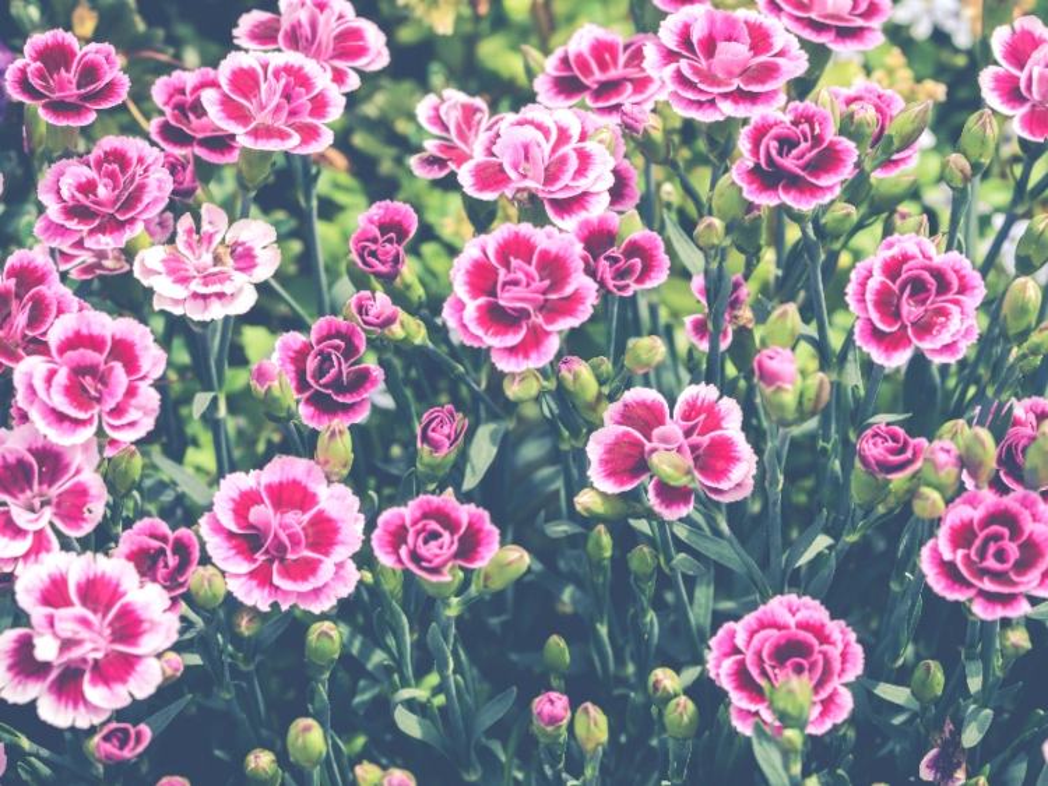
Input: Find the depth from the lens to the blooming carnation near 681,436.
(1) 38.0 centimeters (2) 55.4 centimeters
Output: 1
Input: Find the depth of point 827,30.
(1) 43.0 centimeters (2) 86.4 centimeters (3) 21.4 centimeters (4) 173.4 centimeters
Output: 1
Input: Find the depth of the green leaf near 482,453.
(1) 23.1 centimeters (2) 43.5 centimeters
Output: 2
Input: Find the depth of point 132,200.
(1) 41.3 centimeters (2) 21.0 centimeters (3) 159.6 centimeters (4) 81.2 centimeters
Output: 1
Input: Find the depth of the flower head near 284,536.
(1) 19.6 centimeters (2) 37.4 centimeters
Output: 2
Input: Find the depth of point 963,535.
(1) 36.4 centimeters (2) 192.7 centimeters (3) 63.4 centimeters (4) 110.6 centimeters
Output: 1
